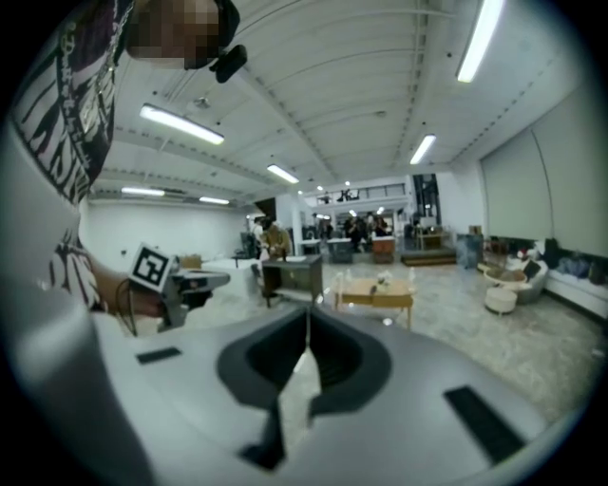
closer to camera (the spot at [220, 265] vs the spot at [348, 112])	The spot at [348, 112]
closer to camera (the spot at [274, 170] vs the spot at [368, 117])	The spot at [368, 117]
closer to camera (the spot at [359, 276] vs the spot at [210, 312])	The spot at [210, 312]
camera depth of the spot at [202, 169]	285 cm
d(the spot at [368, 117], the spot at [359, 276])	317 cm
